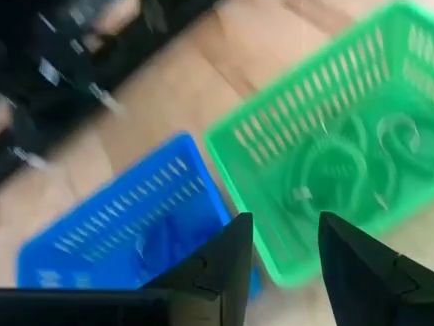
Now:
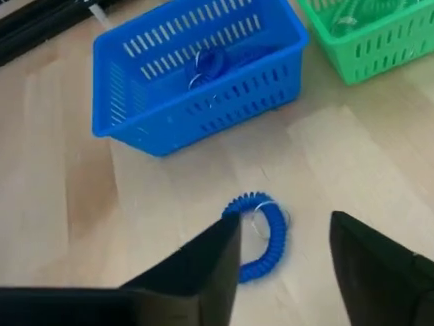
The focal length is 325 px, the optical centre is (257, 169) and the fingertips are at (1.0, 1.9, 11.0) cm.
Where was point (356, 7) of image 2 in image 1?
[308, 172]
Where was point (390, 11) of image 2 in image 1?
[350, 181]
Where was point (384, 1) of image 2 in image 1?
[339, 165]
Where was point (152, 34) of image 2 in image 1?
[84, 226]
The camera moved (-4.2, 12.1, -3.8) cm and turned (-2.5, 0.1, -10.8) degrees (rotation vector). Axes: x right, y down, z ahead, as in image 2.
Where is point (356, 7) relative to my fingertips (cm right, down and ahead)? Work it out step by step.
In image 1: (308, 172)
Lens distortion: small
Without the rotation = (308, 172) rotated by (2.5, -0.1, 10.8) degrees = (307, 167)
Shift in y = 167 − 7 = 160 px
Pixels from centre = 167 − 169 = -2 px
Depth = (focal length × move down − pixels from centre × move ahead) ÷ shift = (325 × 12.1 − (-2) × (-3.8)) ÷ 160 = (3932.5 − 7.6) ÷ 160 = 3924.9 ÷ 160 = 24.5 cm
Right of the camera = (x − centre x) × depth ÷ focal length = (356 − 257) × 24.5 ÷ 325 = 7.5 cm
Down from the camera = (y − centre y) × depth ÷ focal length = (7 − 169) × 24.5 ÷ 325 = -12.2 cm
From the fingertips = (right, down, depth) − fingertips = (7.5, -12.2, 24.5) − (1.0, 1.9, 11.0) = (6.5, -14.1, 13.5) cm
Between the fingers? no
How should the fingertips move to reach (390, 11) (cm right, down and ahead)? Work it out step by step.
In image 1: (350, 181)
Lens distortion: small
Without the rotation = (350, 181) rotated by (2.5, -0.1, 10.8) degrees = (347, 184)
Shift in y = 184 − 11 = 173 px
Pixels from centre = 184 − 169 = 15 px
Depth = (focal length × move down − pixels from centre × move ahead) ÷ shift = (325 × 12.1 − 15 × (-3.8)) ÷ 173 = (3932.5 − (-57)) ÷ 173 = 3989.5 ÷ 173 = 23.1 cm
Right of the camera ≈ 9.5 cm
Down from the camera ≈ -11.4 cm
From the fingertips = (right, down, depth) − fingertips = (9.5, -11.4, 23.1) − (1.0, 1.9, 11.0) = (8.5, -13.3, 12.1) cm
Between the fingers? no
